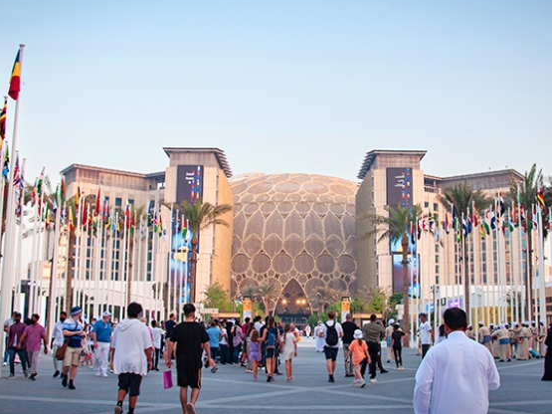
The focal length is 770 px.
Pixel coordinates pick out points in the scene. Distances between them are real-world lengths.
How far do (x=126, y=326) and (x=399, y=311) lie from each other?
2696 inches

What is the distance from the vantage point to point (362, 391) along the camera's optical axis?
1531 cm

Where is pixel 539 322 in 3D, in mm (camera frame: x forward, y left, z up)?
(31251, -10702, -4705)

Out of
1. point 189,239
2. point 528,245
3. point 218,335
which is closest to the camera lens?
point 218,335

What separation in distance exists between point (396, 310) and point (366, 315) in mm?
3151

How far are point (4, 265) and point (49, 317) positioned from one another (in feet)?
51.6

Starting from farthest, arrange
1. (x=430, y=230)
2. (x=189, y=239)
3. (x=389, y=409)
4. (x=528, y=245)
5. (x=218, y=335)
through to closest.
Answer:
(x=189, y=239), (x=430, y=230), (x=528, y=245), (x=218, y=335), (x=389, y=409)

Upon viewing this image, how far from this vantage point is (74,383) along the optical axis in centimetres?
1614

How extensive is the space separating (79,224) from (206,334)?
30444 mm

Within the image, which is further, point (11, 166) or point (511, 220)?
point (511, 220)

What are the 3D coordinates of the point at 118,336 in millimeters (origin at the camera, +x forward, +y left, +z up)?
(10107, 2040, -1686)

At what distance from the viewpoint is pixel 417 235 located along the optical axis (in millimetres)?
45235

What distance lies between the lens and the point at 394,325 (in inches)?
937

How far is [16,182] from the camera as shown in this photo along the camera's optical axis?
27.4 meters

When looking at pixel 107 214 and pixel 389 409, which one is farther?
pixel 107 214

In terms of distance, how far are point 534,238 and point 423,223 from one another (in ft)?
124

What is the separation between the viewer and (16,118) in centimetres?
1925

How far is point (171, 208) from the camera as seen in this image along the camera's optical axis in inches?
2503

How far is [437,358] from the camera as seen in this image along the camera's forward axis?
16.7ft

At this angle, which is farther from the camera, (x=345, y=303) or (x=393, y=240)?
(x=345, y=303)

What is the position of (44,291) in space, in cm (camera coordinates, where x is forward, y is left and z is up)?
(5430, 1614, -586)

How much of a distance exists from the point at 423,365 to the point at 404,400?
28.2ft

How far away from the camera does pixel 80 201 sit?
3961 centimetres
